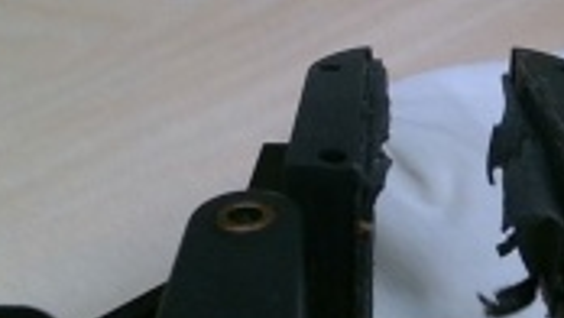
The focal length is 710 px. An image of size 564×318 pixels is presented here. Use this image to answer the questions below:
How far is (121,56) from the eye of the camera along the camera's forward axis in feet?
0.631

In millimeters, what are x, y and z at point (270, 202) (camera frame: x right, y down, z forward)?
(-1, 4, 74)

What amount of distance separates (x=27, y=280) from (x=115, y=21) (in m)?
0.073

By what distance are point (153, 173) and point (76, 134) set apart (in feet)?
0.073

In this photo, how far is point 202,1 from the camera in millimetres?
202

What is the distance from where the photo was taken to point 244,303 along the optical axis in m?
0.063

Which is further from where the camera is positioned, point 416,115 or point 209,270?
point 416,115

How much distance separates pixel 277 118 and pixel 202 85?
22 millimetres

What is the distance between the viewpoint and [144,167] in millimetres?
176

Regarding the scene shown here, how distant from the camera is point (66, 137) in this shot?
0.591ft

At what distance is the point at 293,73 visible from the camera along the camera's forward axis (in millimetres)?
190

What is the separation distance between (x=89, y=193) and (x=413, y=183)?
0.252 feet

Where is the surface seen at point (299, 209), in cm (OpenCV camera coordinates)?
(0.2, 0.5, 7.5)

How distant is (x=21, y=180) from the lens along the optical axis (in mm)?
175

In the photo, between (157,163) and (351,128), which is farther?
(157,163)

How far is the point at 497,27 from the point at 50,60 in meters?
0.124

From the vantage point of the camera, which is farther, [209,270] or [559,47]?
[559,47]

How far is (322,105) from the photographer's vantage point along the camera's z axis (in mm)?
86

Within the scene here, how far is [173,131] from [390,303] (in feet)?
0.223

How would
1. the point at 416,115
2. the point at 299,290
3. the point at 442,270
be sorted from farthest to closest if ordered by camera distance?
the point at 416,115, the point at 442,270, the point at 299,290

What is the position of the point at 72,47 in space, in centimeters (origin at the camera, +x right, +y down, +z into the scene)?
(-5.5, -3.0, 19.4)

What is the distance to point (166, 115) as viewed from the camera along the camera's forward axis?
0.601ft

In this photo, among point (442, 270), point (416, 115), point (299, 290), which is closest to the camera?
point (299, 290)
